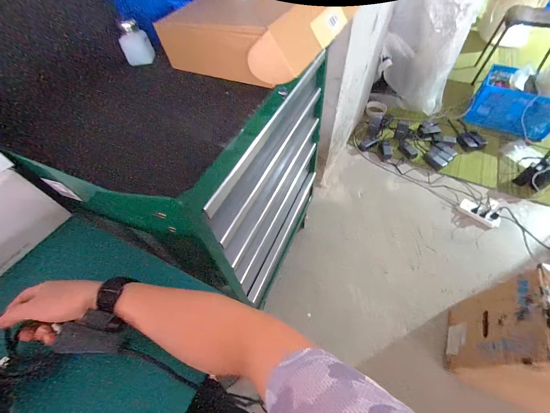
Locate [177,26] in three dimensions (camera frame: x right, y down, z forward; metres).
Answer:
(-0.191, -0.350, 0.462)

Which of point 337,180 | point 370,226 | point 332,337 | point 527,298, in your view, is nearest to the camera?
point 527,298

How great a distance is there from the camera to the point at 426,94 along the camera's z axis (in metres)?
1.56

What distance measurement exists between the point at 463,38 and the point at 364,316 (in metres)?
1.54

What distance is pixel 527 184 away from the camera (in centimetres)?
132.4

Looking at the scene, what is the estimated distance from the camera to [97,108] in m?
0.47

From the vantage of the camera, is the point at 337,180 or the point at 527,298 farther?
the point at 337,180

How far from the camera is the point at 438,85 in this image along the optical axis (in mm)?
1503

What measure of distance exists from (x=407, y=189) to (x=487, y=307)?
751 millimetres

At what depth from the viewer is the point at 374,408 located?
0.16 meters

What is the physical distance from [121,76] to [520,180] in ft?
6.34

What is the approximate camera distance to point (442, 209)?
1.30 meters

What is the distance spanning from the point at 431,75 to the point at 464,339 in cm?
146.9

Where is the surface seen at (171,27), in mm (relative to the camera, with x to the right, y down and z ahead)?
(-200, -346, 459)

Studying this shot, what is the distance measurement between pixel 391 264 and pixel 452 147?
3.221 feet

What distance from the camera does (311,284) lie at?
1.05 metres

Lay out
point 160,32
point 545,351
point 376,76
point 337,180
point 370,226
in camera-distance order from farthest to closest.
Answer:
point 376,76 → point 337,180 → point 370,226 → point 545,351 → point 160,32

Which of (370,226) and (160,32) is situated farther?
(370,226)

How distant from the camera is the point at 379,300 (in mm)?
1018

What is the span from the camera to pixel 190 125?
70.0 cm

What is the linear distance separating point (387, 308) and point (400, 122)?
1186mm

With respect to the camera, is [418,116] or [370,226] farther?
[418,116]

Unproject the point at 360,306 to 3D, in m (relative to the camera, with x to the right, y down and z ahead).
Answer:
(0.366, 0.428, 1.015)
